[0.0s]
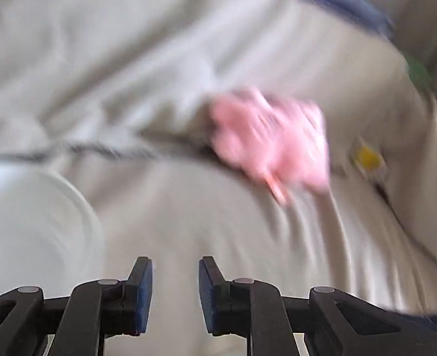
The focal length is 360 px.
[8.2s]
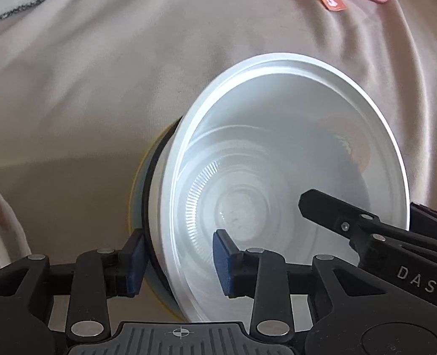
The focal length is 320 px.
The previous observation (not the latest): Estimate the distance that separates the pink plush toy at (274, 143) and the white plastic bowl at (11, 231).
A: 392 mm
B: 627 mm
A
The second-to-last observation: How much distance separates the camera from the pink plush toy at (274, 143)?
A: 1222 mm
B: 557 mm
B
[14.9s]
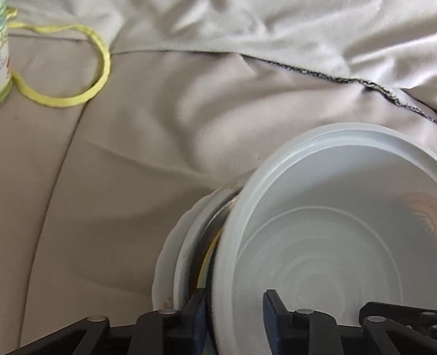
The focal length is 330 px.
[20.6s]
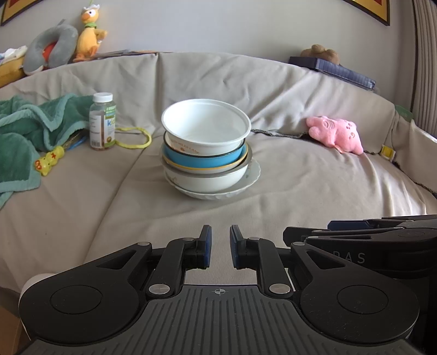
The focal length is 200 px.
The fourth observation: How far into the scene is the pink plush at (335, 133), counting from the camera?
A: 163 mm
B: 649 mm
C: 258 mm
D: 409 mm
B
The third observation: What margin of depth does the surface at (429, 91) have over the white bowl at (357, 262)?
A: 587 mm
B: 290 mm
B
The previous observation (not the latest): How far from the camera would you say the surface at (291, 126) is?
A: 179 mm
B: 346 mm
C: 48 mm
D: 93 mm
B
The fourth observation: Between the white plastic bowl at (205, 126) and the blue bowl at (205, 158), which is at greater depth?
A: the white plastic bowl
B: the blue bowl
A
